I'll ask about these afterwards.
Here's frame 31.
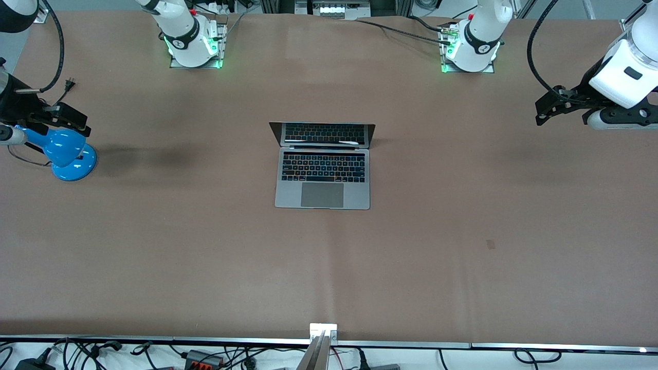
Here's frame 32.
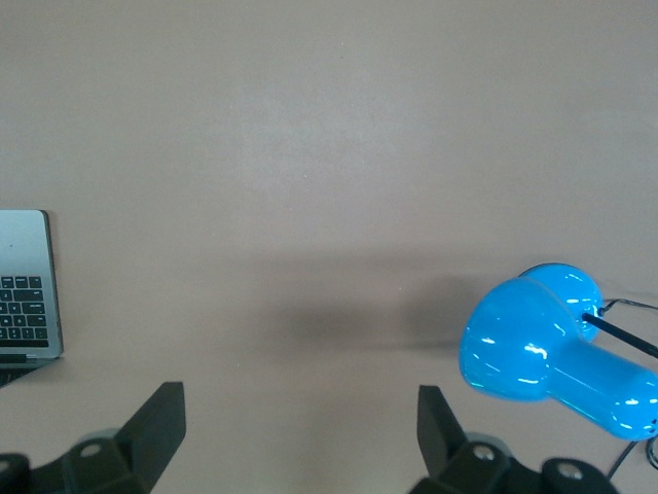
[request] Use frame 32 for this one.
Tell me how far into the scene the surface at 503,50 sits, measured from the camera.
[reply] Approximately 51.0 cm
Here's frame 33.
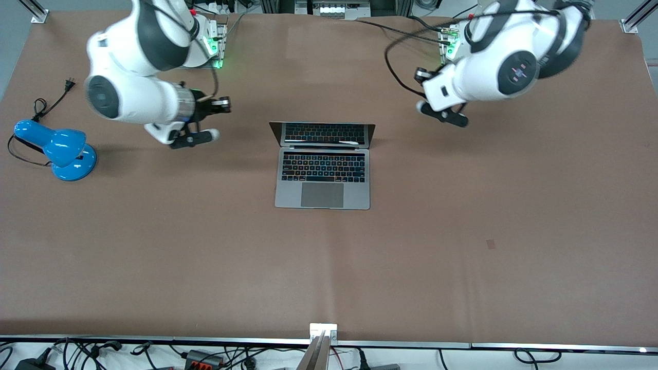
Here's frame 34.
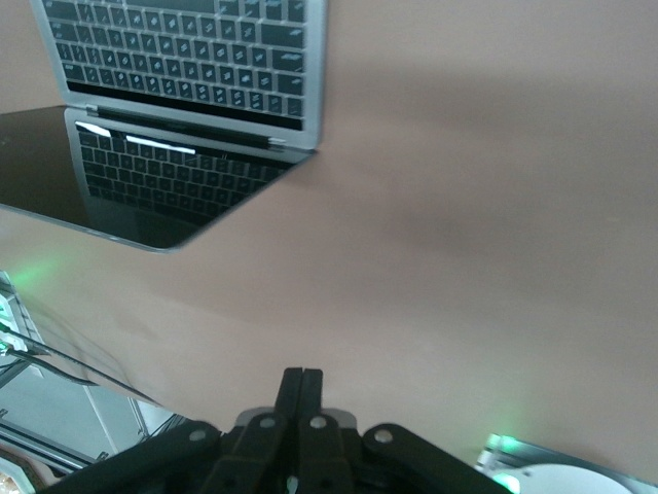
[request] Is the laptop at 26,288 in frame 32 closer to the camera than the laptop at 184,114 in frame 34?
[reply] No
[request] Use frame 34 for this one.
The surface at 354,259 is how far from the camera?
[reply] Approximately 42.3 cm
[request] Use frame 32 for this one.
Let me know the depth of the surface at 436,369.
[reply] Approximately 57.7 cm
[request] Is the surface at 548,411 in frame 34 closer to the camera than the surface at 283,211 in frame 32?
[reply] Yes
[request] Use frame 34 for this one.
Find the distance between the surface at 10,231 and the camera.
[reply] Approximately 61.5 cm
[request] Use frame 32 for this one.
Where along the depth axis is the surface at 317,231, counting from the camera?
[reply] Approximately 54.6 cm
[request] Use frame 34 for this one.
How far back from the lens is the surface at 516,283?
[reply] Approximately 37.7 cm
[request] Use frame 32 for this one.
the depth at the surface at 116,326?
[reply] Approximately 56.6 cm
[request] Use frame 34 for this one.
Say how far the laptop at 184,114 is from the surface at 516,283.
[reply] Approximately 36.1 cm
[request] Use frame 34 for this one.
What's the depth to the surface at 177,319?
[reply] Approximately 58.9 cm
